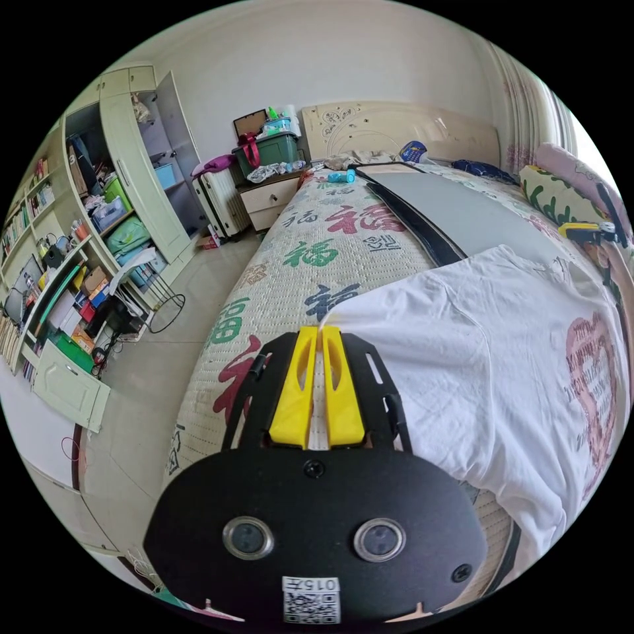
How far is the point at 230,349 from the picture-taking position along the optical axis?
0.33 m

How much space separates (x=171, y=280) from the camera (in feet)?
7.01

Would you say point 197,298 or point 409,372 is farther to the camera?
point 197,298

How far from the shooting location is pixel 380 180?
0.96m

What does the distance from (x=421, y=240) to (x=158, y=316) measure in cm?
261.7

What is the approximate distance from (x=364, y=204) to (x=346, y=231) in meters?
0.29

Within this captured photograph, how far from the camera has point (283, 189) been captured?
162.3 centimetres

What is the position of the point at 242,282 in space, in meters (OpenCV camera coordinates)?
(-0.221, -0.114, 0.499)

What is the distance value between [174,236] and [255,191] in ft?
4.90

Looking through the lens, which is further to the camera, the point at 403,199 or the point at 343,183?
the point at 343,183

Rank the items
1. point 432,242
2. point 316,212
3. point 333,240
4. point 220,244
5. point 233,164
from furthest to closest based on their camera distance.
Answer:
point 220,244 → point 233,164 → point 316,212 → point 333,240 → point 432,242

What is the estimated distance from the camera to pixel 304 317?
13.41 inches

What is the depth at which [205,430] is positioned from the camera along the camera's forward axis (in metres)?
0.23

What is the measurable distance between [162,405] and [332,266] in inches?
61.76

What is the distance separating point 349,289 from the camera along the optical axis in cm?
37.0

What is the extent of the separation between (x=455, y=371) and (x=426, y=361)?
4.7 centimetres

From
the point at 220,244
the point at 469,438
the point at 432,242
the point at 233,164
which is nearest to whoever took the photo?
the point at 469,438

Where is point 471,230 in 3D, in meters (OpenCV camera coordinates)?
(0.475, -0.287, 0.420)

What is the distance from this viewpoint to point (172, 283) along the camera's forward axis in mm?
2157

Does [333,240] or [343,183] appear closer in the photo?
[333,240]

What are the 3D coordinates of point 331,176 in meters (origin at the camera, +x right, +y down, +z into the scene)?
(0.087, -1.082, 1.131)

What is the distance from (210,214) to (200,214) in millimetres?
797

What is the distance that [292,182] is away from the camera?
5.115 feet
